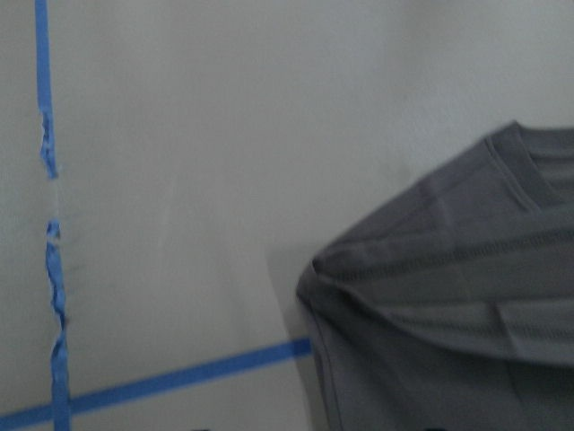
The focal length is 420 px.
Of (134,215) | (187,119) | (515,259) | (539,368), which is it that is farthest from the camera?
(187,119)

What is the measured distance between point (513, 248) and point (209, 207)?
0.608 ft

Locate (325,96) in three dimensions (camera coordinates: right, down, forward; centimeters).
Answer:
(2.6, -8.4, 28.8)

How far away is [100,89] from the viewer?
0.980 feet

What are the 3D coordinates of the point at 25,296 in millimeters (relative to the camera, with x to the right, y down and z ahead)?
(-157, 47, 249)

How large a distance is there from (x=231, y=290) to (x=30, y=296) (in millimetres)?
121

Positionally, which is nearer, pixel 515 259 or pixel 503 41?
pixel 515 259

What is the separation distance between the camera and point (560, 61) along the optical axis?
0.289 meters

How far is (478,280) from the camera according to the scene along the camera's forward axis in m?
0.241

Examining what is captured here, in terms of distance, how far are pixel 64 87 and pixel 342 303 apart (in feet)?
0.813

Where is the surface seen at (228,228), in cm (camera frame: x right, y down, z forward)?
(-3.7, 0.7, 25.9)

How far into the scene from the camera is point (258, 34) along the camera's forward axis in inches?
12.20

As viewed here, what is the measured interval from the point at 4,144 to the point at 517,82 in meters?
0.355

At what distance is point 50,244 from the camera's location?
0.260 metres

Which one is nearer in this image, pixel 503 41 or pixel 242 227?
pixel 242 227

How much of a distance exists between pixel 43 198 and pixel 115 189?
47 millimetres

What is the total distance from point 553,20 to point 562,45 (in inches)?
0.92

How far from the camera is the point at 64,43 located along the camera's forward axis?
1.033 ft

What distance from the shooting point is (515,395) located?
219mm

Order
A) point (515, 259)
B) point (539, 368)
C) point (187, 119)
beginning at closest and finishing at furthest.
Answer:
point (539, 368), point (515, 259), point (187, 119)

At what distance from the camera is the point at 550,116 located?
0.275m

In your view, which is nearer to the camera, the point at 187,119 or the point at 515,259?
the point at 515,259

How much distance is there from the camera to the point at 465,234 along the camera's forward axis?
0.821ft
